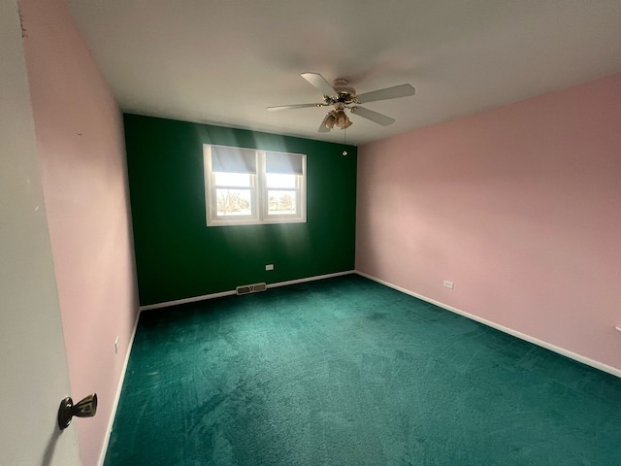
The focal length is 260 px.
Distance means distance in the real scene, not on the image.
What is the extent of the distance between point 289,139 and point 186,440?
3.82 m

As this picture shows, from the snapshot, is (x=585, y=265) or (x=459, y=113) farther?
(x=459, y=113)

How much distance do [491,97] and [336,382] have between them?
3.05 m

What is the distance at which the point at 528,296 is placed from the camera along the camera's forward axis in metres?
2.69

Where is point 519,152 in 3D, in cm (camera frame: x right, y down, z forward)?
(217, -83, 265)

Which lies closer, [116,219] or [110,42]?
[110,42]

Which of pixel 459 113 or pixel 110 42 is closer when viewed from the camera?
pixel 110 42

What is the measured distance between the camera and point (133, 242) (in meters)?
3.22

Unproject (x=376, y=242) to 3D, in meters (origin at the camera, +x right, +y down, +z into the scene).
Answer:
(1.19, 0.17, 4.58)

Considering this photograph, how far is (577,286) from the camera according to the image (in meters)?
2.35

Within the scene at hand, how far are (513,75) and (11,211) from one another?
3020mm

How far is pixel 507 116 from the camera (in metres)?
2.70

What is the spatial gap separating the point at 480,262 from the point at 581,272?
860mm

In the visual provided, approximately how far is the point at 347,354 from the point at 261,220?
241 centimetres

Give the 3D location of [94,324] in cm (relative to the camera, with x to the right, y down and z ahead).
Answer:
(-124, 52, 146)

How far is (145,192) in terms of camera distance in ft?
10.7

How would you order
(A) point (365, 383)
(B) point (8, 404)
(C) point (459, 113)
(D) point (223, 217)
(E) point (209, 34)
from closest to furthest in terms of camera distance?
(B) point (8, 404)
(E) point (209, 34)
(A) point (365, 383)
(C) point (459, 113)
(D) point (223, 217)

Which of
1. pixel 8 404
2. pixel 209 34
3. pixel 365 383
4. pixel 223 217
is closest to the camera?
pixel 8 404

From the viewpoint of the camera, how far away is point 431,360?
2.37 m

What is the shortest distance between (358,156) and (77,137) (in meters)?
4.15

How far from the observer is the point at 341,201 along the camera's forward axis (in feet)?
15.7

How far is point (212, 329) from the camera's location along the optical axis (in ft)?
9.55

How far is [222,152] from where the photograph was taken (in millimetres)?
3695
